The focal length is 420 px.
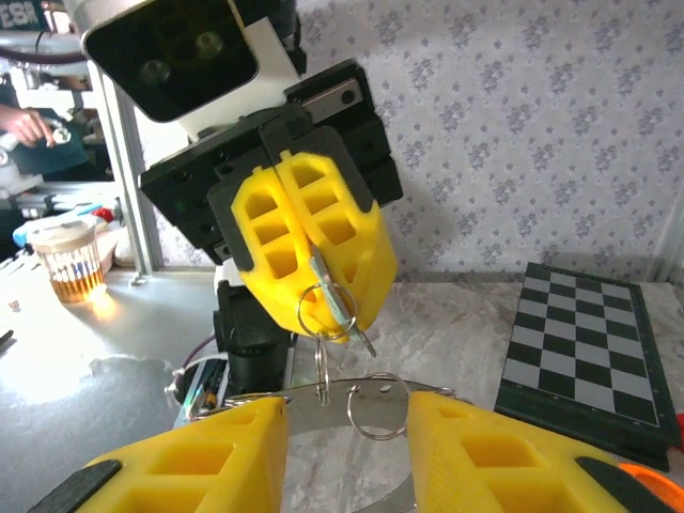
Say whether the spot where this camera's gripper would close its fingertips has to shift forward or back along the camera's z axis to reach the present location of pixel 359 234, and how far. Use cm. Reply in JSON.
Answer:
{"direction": "forward", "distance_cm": 4.2}

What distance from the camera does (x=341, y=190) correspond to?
14.1 centimetres

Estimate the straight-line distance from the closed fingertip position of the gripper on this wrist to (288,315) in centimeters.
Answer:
5.2

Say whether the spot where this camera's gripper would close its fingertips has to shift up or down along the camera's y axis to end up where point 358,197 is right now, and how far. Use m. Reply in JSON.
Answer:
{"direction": "up", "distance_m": 0.055}

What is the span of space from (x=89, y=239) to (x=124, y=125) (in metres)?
0.20

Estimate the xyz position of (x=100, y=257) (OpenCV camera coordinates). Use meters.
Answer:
(-0.450, 0.000, 0.769)

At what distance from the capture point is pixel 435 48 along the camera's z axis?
657 millimetres

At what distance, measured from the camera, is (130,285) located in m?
0.75

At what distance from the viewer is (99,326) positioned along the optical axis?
25.22 inches

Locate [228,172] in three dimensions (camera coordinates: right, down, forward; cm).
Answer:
(-4.4, -3.2, 15.8)

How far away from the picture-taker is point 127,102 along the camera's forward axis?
2.234 ft

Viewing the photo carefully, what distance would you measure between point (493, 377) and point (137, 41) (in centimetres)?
55.8

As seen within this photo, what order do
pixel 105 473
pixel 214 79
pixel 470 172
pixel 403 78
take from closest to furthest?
pixel 105 473, pixel 214 79, pixel 403 78, pixel 470 172

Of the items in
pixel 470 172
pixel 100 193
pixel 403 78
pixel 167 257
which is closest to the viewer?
pixel 403 78

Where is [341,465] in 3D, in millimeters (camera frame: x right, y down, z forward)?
(-2, 219, 437)

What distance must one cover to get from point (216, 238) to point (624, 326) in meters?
0.63

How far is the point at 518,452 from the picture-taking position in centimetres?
7.0

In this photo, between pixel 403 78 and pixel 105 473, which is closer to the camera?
pixel 105 473

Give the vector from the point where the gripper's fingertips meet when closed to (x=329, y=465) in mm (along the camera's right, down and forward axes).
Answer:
(-16, 184, 343)

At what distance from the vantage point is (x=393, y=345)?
2.020 ft

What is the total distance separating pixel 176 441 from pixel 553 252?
34.65 inches

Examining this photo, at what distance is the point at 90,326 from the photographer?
640mm

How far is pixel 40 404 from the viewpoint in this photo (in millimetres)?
501

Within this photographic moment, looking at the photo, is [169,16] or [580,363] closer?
[169,16]

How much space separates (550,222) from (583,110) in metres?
0.21

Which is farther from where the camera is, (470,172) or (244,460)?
(470,172)

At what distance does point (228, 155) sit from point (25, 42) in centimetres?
84.4
